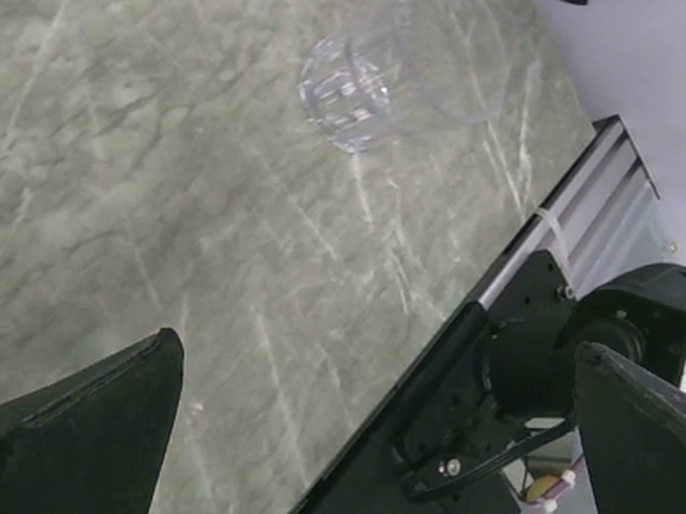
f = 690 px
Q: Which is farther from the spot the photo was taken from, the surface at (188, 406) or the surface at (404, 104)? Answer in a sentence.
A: Measured from the camera, the farther of the surface at (188, 406) and the surface at (404, 104) is the surface at (404, 104).
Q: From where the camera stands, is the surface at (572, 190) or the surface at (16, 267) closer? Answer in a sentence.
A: Looking at the surface at (572, 190) and the surface at (16, 267), the camera sits closer to the surface at (16, 267).
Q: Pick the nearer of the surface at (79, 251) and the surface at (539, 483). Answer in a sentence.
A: Comparing how far the surface at (79, 251) and the surface at (539, 483) are from the camera, the nearer is the surface at (79, 251).
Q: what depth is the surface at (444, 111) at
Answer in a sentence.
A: From the look of it, the surface at (444, 111) is 0.47 metres from the camera.
